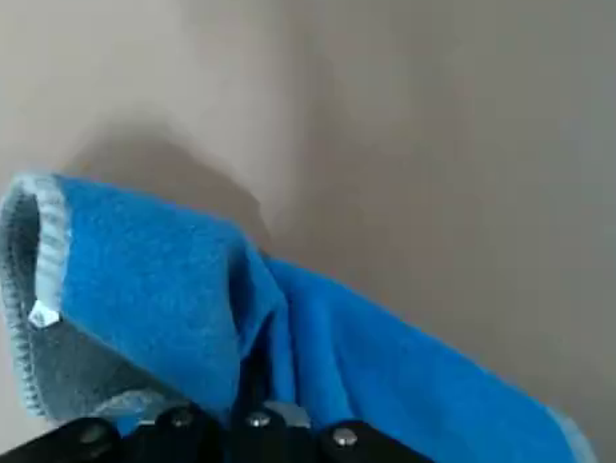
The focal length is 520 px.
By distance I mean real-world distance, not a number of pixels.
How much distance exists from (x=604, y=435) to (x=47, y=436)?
158 mm

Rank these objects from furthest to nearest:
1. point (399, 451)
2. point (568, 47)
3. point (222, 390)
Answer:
point (568, 47)
point (222, 390)
point (399, 451)

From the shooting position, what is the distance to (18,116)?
5.71 inches

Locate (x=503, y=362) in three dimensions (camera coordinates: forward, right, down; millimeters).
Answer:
(161, 58, 39)

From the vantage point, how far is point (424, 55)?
144mm

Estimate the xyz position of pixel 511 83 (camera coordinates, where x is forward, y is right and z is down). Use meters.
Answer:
(0.145, 0.056, -0.041)

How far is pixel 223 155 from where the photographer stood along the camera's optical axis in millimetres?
148

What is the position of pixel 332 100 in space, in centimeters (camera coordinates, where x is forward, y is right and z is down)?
(14.6, 0.7, -3.7)

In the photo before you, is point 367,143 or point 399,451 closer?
point 399,451

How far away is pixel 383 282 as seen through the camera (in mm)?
156

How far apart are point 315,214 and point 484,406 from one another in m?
0.074

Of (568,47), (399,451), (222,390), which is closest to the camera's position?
(399,451)

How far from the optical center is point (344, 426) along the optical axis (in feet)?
0.364

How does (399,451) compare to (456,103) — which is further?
(456,103)

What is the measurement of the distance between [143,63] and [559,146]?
0.392ft

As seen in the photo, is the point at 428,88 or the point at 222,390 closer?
the point at 222,390

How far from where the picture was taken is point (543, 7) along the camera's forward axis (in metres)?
0.142

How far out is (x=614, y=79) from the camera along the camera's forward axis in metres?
0.146

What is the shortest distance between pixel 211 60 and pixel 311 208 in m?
0.051

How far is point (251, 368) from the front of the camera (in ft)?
0.451

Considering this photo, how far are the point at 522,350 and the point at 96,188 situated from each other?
5.13 inches

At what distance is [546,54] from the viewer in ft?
0.473

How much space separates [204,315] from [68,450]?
4.1 centimetres
